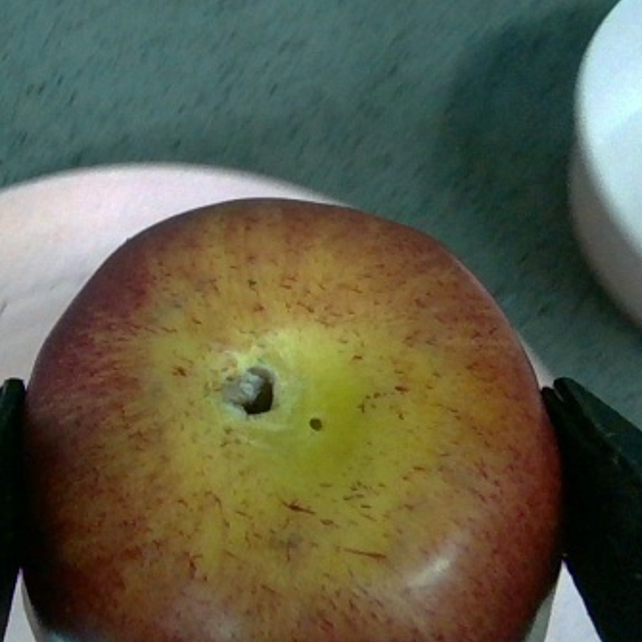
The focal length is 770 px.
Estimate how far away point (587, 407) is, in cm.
8.9
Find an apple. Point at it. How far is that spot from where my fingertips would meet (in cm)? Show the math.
Where the fingertips would meet: at (276, 410), depth ≈ 10.2 cm
Apple: at (294, 458), depth ≈ 7.9 cm
Forward = object depth - fingertip depth = 7.9 - 10.2 = -2.3 cm
Right of the fingertips ≈ 0.0 cm
Down from the fingertips ≈ 0.0 cm
Total distance = √(forward² + right² + down²) = √((-2.3)² + 0.0² + 0.0²) = 2.3 cm
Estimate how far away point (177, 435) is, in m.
0.08
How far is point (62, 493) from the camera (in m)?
0.08
